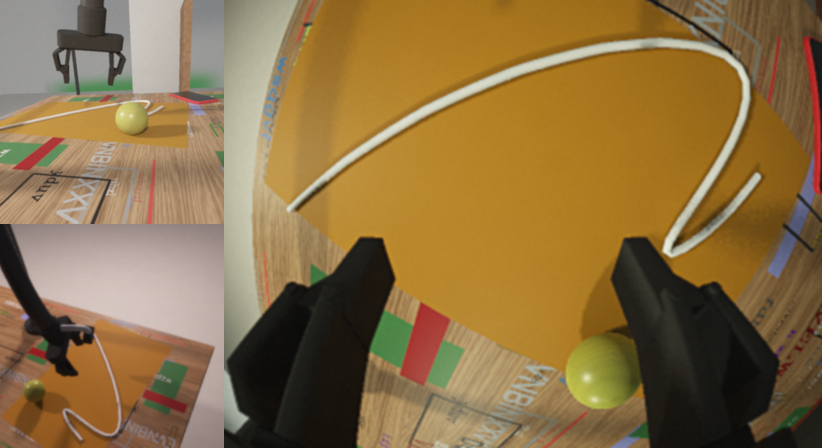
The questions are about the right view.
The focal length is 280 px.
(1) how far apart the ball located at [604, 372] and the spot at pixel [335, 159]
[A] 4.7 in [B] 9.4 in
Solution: B
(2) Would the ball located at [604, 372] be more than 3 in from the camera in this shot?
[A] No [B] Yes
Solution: B
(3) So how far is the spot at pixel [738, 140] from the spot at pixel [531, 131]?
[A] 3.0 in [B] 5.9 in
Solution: B
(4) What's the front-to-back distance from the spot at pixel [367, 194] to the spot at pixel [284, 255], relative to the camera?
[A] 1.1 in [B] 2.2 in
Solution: A
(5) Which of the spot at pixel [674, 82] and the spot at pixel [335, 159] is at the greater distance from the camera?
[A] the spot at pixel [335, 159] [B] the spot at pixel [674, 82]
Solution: A
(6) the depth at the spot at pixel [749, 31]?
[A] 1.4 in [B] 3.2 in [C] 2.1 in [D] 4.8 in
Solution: D
